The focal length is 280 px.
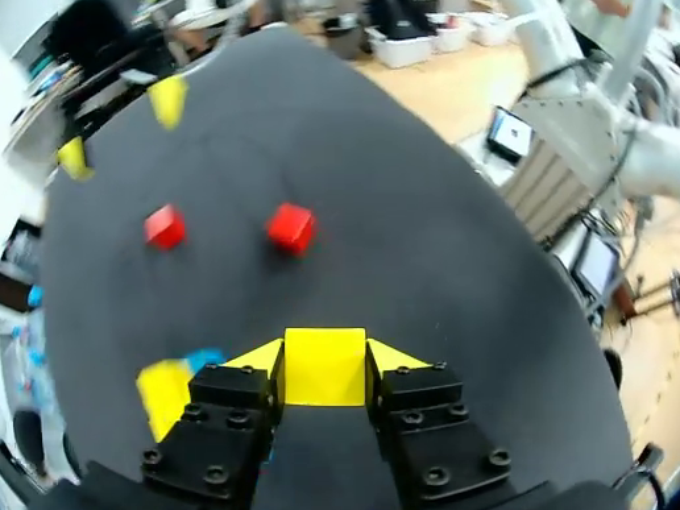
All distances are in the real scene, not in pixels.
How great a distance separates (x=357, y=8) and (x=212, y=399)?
6.694 feet

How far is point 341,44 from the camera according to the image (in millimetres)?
1417

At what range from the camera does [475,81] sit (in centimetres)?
142.3

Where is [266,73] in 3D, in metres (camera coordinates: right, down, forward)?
(-0.120, -0.304, 0.381)

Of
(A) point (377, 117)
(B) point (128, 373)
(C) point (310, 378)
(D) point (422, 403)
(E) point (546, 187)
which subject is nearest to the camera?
(D) point (422, 403)

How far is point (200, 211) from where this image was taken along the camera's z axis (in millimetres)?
292

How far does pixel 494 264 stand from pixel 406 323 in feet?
0.356

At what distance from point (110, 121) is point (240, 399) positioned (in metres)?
0.672

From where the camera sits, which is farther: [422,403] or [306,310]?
[306,310]

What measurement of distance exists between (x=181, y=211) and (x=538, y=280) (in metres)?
0.412

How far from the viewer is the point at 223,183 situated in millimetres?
303

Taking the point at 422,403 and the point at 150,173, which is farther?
the point at 150,173

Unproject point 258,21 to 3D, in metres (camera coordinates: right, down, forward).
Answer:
(-0.634, -1.890, 1.588)

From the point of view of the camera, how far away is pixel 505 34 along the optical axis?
1.563 metres

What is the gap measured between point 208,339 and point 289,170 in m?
0.202

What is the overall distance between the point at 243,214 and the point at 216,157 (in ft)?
0.343

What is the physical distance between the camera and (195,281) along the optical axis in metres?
0.262

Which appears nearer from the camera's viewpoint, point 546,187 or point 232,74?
point 232,74

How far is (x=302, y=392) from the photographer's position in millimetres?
104

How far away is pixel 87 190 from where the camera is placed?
0.334 meters

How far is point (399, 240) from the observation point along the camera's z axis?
263mm

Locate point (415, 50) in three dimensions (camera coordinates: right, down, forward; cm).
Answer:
(51.4, -130.1, 138.5)

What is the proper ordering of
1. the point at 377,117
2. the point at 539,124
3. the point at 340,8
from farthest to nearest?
the point at 340,8 → the point at 539,124 → the point at 377,117
